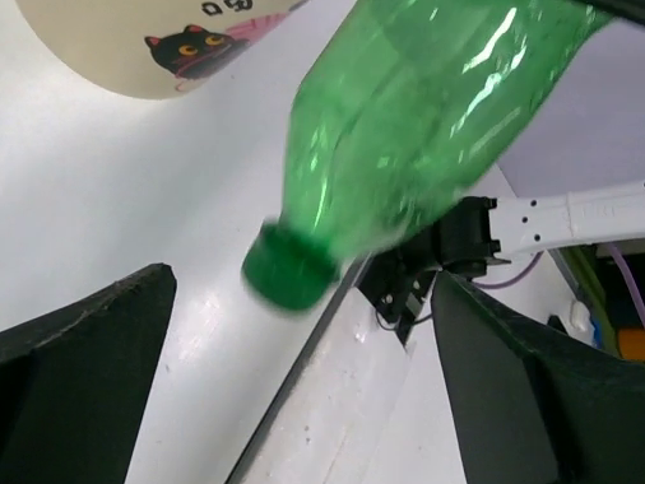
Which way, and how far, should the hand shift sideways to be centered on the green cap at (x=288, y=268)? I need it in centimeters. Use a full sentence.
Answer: The lateral offset of the green cap at (x=288, y=268) from the gripper fingertips is 0.4cm to the left.
